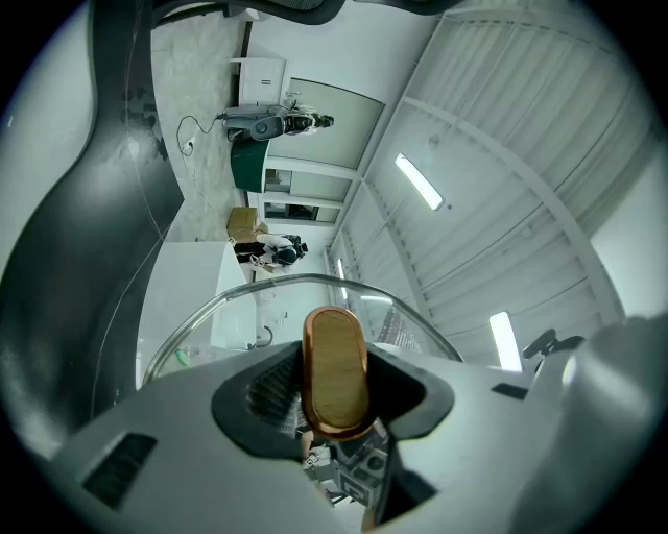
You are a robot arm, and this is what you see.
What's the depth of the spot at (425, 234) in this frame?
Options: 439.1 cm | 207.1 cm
207.1 cm

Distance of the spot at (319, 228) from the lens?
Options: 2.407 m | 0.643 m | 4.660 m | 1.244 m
4.660 m

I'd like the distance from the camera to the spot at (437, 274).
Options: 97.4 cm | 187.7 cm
187.7 cm

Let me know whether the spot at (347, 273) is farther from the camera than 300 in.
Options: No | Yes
No

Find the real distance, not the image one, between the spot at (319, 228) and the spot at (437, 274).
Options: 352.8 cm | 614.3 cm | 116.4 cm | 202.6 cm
352.8 cm

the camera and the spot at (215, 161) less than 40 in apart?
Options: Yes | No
No

